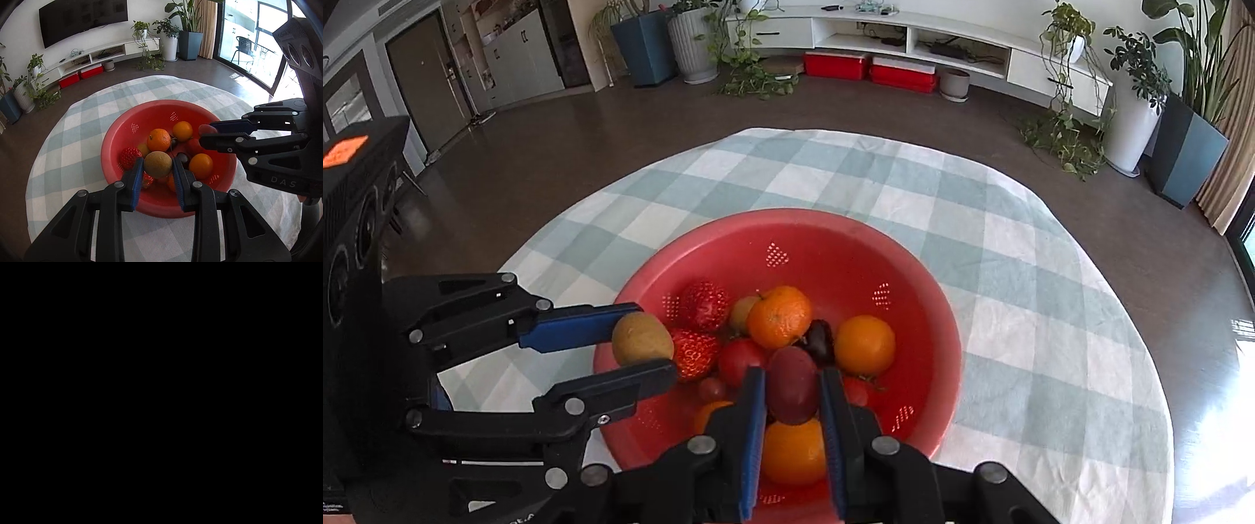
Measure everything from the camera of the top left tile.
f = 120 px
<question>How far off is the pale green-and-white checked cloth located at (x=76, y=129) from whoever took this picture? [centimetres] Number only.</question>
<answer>26.2</answer>
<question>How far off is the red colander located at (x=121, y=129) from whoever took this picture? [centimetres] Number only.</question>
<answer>19.6</answer>
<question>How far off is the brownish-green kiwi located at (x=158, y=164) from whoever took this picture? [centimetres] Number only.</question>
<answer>10.9</answer>
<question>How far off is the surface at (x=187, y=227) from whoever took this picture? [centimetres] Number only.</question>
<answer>13.5</answer>
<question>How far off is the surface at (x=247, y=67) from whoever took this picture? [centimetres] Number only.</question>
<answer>170.3</answer>
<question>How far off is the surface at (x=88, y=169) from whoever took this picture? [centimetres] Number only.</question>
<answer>19.6</answer>
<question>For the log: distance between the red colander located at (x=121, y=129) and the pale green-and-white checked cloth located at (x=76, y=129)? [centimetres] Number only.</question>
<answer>15.5</answer>
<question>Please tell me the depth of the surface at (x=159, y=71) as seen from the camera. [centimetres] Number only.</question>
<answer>157.1</answer>
